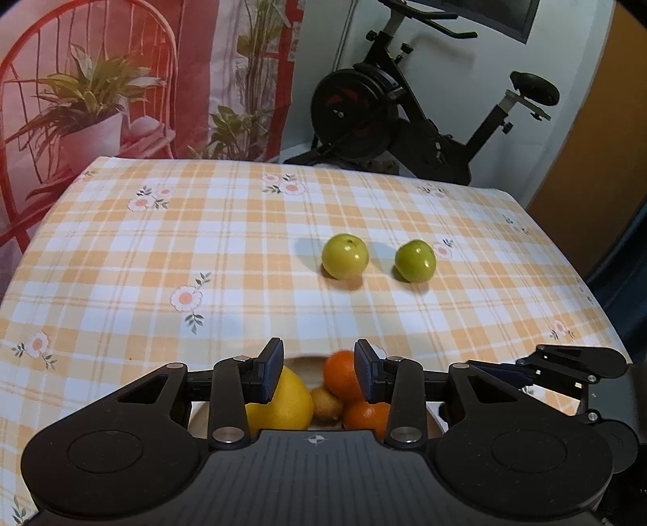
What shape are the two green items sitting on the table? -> Round, like small balls
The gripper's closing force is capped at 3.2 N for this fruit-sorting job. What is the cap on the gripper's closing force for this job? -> 3.2 N
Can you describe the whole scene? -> A table stands in a room with two green fruits out on its surface and a bowl of yellow, orange and brown fruits close to the camera, partly hidden by a black gripper. An exercise bike stands against the wall behind, beside a printed backdrop showing plants and a red chair.
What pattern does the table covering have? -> It has an orange-and-white check with small flowers and leafy sprigs.
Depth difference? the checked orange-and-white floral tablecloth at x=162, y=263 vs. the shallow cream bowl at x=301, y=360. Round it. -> 3 inches
